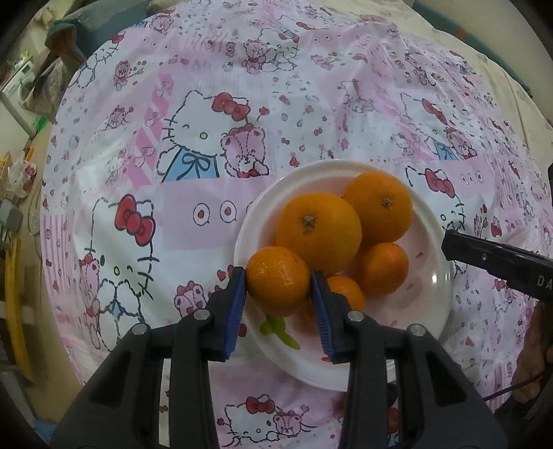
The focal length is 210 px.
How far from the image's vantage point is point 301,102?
0.702 ft

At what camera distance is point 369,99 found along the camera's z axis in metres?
0.24

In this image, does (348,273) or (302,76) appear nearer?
(348,273)

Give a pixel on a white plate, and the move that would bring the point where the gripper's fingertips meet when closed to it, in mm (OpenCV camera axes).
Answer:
[439,290], offset (149, 29, 17)

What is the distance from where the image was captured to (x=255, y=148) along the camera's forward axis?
0.635ft

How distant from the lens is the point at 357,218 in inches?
5.68

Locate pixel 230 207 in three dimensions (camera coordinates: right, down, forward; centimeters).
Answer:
(-3.8, -1.1, 17.0)

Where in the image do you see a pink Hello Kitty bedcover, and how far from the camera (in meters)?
(207, 104), 0.209 meters

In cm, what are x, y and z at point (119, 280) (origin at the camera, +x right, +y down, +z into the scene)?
(-12.9, 4.8, 13.3)

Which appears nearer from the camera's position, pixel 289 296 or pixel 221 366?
pixel 289 296

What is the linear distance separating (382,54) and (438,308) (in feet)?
1.40

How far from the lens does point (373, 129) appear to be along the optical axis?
8.77 inches

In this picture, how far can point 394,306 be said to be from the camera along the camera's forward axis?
0.523 feet

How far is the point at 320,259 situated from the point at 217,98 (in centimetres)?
21.0

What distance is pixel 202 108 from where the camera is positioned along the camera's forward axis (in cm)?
20.6

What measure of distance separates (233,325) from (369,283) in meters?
0.11

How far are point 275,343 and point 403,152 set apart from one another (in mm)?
240

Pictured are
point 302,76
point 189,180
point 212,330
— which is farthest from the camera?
point 302,76

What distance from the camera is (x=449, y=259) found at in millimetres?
122
